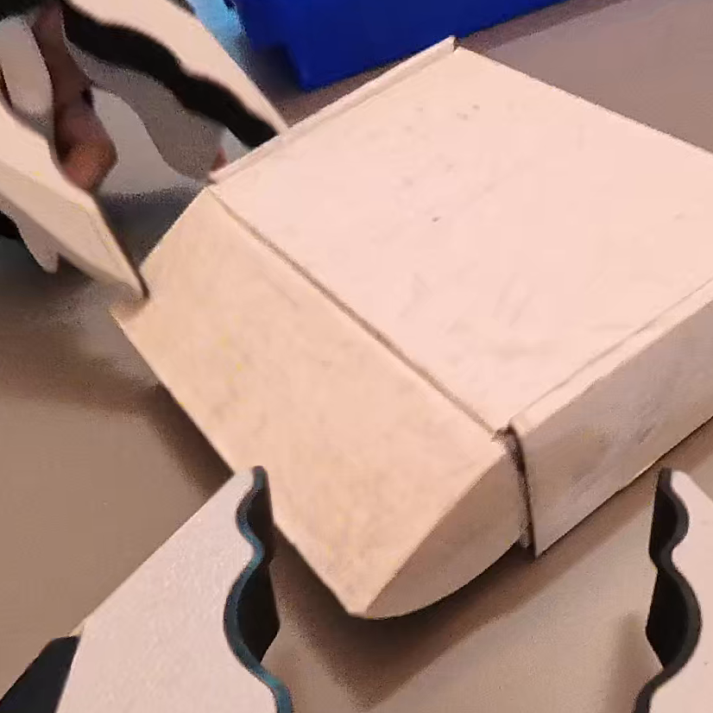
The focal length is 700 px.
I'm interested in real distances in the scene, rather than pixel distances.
the spot at (97,274) to the spot at (632,279) straight line: 0.163 metres
distance from the spot at (260,337) to the spot at (453,601): 0.090 metres
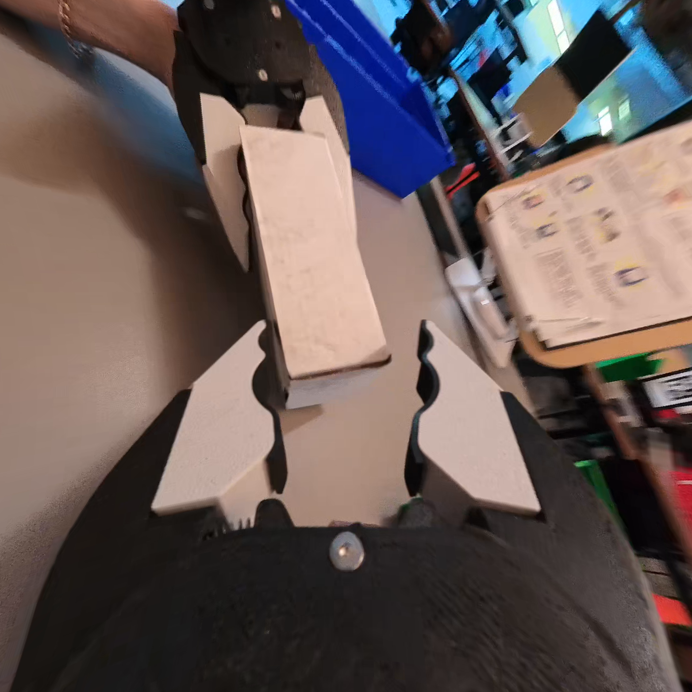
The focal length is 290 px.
the spot at (673,73) to the spot at (302,445) straight line: 8.076 metres
distance from the spot at (187,42) to the spot at (221,343): 0.181 metres
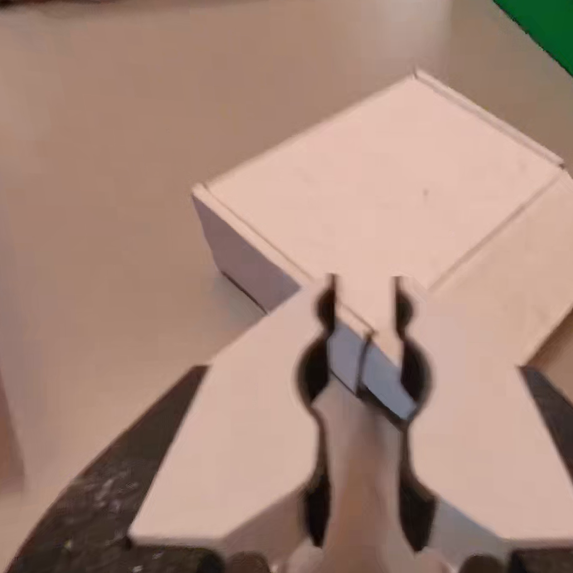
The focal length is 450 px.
the spot at (38,30) to the spot at (248,370) straight line: 0.404 metres
distance from the spot at (402,553) to the spot at (414,169): 0.174 metres
